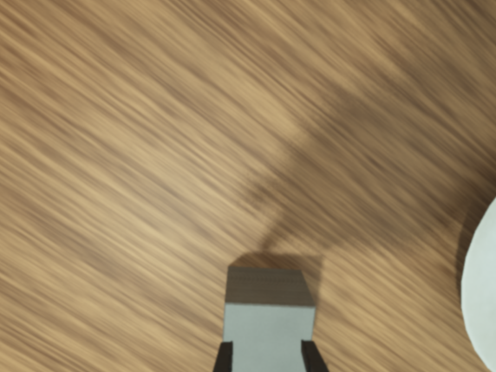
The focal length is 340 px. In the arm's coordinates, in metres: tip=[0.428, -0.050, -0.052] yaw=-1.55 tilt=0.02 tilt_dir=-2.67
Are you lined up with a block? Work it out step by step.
Block: pixel (267, 324)
Spot straight below the gripper: (262, 309)
Error right in the picture ≈ 0.003 m
Error up in the picture ≈ -0.008 m
Picture right, in the arm's axes = (cos(yaw), sin(yaw)) = (cos(-1.55), sin(-1.55)) = (0.021, -1.000)
Picture up, in the arm's axes = (-sin(yaw), cos(yaw)) = (1.000, 0.021)
Move = error right × picture right + error up × picture up = 0.003 × (0.021, -1.000) + (-0.008) × (1.000, 0.021) = (-0.008, -0.003) m
New position = tip + move = (0.428, -0.050) + (-0.008, -0.003) = (0.420, -0.053) m
Length of the move = √((-0.008)² + (-0.003)²) = 0.009 m
Lined up (within 0.02 m)? 0.009 < 0.02, so yes
